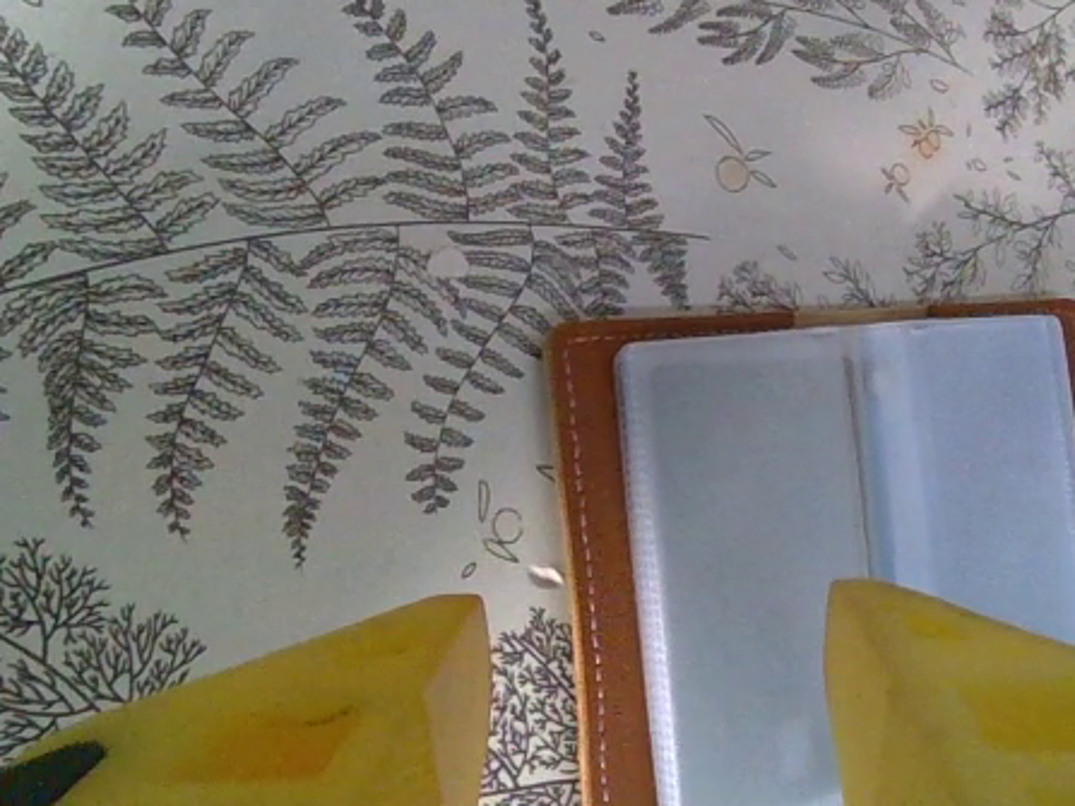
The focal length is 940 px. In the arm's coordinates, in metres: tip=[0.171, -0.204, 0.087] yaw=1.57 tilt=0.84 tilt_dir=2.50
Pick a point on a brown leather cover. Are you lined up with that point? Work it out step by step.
Brown leather cover: at (580, 350)
Spot straight below the gripper: (408, 572)
Error right in the picture ≈ 0.029 m
Error up in the picture ≈ 0.038 m
Picture right, in the arm's axes = (cos(yaw), sin(yaw)) = (cos(1.57), sin(1.57)) = (0.001, 1.000)
Picture up, in the arm's axes = (-sin(yaw), cos(yaw)) = (-1.000, 0.001)
Move = error right * picture right + error up * picture up = 0.029 * (0.001, 1.000) + 0.038 * (-1.000, 0.001) = (-0.038, 0.029) m
Target = tip + move = (0.171, -0.204) + (-0.038, 0.029) = (0.133, -0.175) m
Length of the move = sqrt((-0.038)^2 + 0.029^2) = 0.048 m
Lined up (within 0.02 m)? 0.048 >= 0.02, so no
